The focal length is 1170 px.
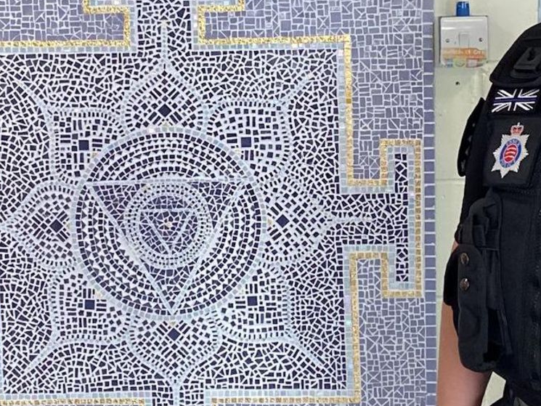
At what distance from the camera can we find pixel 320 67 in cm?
207

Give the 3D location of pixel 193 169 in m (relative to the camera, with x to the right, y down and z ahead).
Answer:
(-0.14, -0.06, 2.11)

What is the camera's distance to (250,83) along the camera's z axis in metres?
2.08

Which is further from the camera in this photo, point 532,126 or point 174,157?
point 174,157

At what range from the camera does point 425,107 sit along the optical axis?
2.06 m

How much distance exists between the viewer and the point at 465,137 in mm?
1646

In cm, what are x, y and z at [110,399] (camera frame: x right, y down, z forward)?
(-30, 37, 218)

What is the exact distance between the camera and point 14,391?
2194 mm

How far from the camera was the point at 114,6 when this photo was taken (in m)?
2.08

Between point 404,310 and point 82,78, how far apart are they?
718 mm

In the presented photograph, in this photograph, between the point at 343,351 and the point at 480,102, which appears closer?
the point at 480,102

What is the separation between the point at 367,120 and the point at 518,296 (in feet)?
2.26

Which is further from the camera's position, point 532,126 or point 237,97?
point 237,97

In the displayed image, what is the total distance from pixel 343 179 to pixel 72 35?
55cm

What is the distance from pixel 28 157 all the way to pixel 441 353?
0.87 m

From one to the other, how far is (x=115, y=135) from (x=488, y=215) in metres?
0.84

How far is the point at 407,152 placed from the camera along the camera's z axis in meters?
2.07

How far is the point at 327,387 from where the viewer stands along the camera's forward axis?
7.05 feet

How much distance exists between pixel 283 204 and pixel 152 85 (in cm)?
32

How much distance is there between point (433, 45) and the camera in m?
2.05

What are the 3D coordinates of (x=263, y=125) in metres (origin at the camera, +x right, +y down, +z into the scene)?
(-0.01, -0.14, 2.09)
